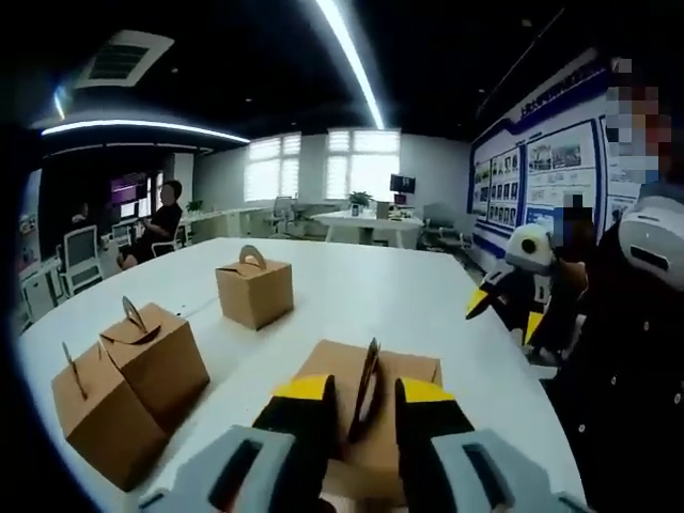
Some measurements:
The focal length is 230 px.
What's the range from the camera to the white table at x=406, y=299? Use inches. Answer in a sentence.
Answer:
Along the camera's viewing axis, the white table at x=406, y=299 is 18 in out.
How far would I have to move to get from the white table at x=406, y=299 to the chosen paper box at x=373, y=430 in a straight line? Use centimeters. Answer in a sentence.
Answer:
The distance of the white table at x=406, y=299 from the chosen paper box at x=373, y=430 is about 37 cm.
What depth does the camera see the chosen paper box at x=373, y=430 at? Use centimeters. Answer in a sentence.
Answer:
The depth of the chosen paper box at x=373, y=430 is 10 cm.
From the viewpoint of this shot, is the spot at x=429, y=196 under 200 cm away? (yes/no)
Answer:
No.
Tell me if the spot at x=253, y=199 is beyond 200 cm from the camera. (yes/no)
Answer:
Yes.
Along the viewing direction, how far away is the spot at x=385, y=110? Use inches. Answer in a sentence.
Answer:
The spot at x=385, y=110 is at a depth of 130 in.
